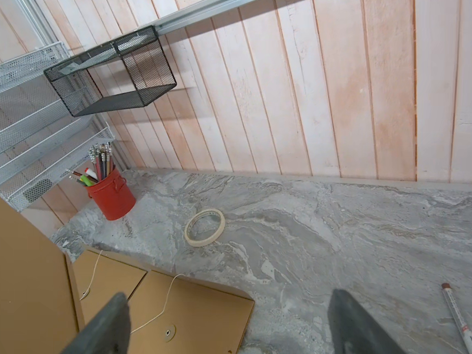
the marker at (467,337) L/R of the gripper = right
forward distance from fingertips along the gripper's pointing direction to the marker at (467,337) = 12 centimeters
